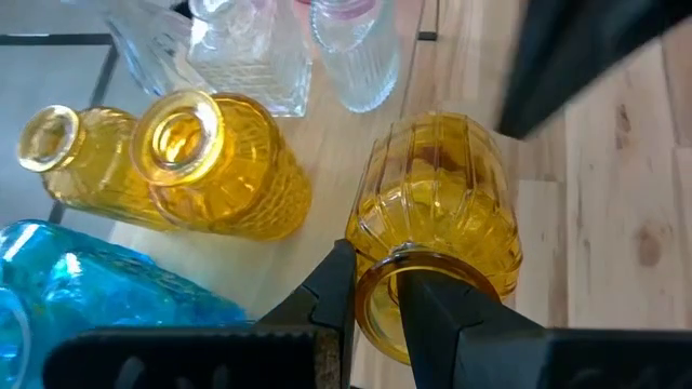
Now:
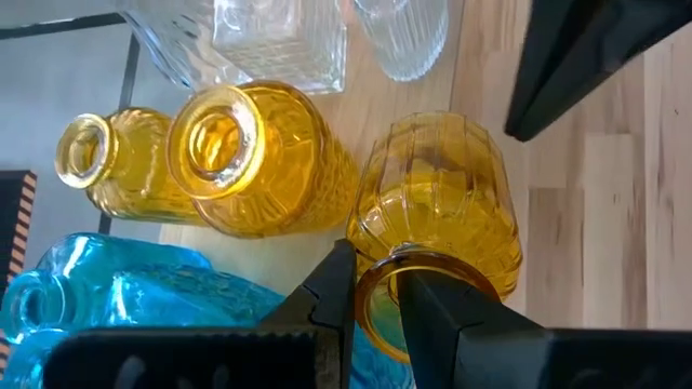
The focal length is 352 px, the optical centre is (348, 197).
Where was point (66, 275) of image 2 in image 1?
[8, 258]
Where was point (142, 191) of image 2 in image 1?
[100, 182]
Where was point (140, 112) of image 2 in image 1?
[109, 112]
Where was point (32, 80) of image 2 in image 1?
out of view
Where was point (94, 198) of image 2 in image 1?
[50, 186]
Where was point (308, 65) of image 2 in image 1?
[273, 88]
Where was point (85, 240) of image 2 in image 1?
[35, 227]
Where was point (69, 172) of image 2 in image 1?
[30, 157]
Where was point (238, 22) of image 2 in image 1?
[214, 43]
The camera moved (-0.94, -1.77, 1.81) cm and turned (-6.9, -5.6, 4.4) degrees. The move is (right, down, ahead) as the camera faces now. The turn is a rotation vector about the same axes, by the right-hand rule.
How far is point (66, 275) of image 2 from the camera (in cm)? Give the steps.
Same point in image 1: (8, 258)
Lens distortion: small
Corrected for the turn = (8, 258) rotated by (6.9, 5.6, -4.4) degrees = (77, 234)
Parallax in y = 234 - 275 = -41 px
Pixels from centre = 234 - 197 = 37 px
Depth = (focal length · move down - pixels from centre · move ahead) / parallax = (352 · (-1.77) - 37 · 1.81) / (-41) = (-623.04 - 66.97) / (-41) = -690.01 / (-41) = 16.8 cm
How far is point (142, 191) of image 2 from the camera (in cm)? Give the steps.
Same point in image 1: (100, 182)
Lens distortion: small
Corrected for the turn = (100, 182) rotated by (6.9, 5.6, -4.4) degrees = (144, 158)
Parallax in y = 158 - 191 = -33 px
Pixels from centre = 158 - 197 = -39 px
Depth = (focal length · move down - pixels from centre · move ahead) / parallax = (352 · (-1.77) - (-39) · 1.81) / (-33) = (-623.04 - (-70.59)) / (-33) = -552.45 / (-33) = 16.7 cm
